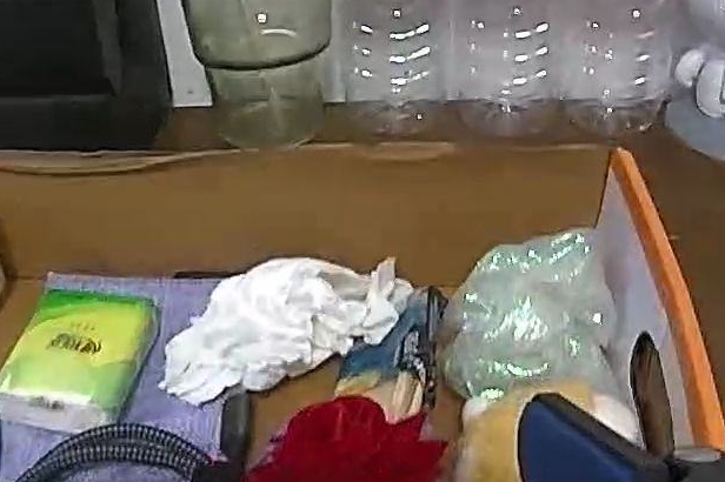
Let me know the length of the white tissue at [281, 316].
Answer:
3.9 in
